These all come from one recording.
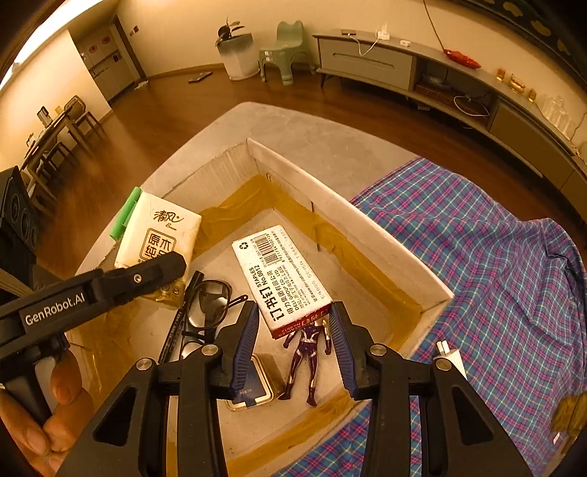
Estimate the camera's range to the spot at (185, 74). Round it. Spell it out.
Two hundred twenty-two centimetres.

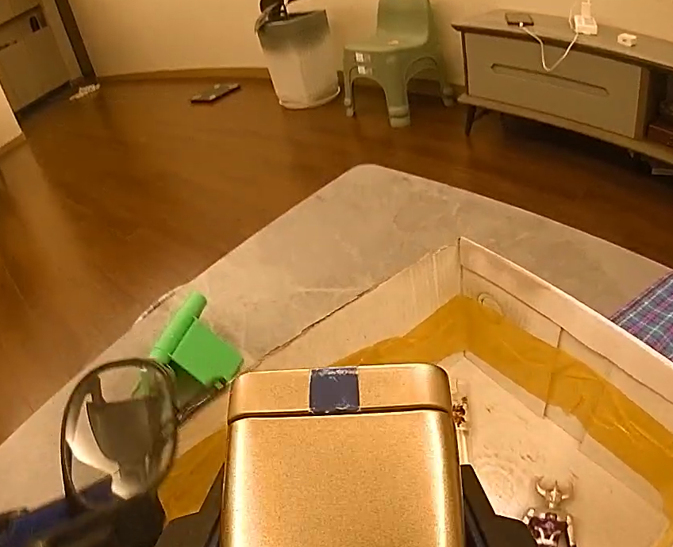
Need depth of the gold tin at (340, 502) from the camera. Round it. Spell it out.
Eight centimetres.

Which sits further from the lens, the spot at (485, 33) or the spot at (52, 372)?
The spot at (485, 33).

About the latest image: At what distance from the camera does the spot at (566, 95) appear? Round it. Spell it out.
One hundred thirty-one centimetres.

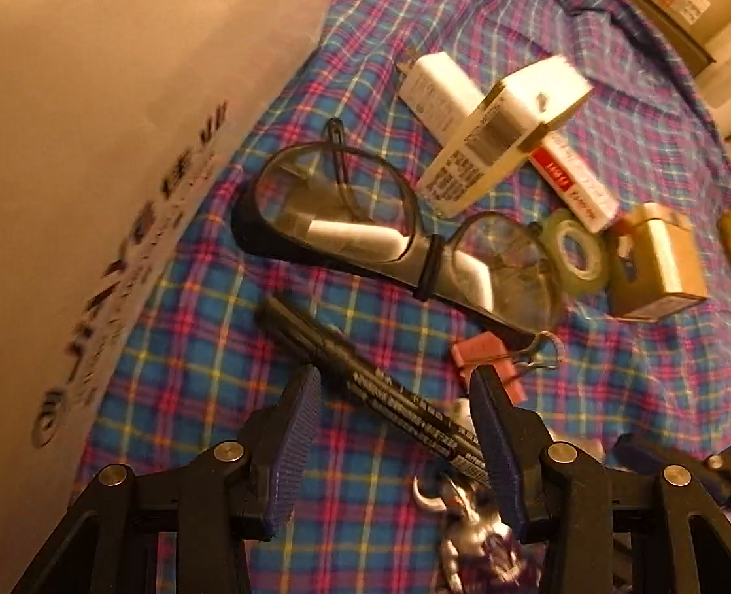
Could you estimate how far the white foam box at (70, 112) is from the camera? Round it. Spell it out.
Five centimetres.

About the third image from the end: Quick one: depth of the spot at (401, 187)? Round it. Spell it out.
Twenty-nine centimetres.

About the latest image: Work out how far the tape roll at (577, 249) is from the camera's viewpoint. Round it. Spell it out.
Nineteen centimetres.

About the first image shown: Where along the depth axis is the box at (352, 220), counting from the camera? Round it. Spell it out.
Fifteen centimetres.

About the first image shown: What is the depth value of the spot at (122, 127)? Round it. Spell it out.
One hundred eighty-one centimetres.

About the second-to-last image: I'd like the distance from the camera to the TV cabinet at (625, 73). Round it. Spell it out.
One hundred twelve centimetres.

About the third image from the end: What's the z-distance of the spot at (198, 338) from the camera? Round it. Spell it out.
Twenty-two centimetres.

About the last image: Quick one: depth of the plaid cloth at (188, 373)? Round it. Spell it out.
Twelve centimetres.

